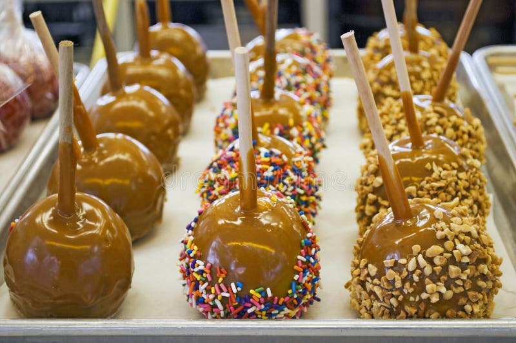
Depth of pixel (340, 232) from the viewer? Approximately 780 millimeters.
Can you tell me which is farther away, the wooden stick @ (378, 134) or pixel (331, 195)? Pixel (331, 195).
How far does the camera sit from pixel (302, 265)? Approximately 639 millimeters.
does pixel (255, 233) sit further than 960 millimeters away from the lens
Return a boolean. False
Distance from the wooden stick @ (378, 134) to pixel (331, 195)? Approximately 221 millimeters.
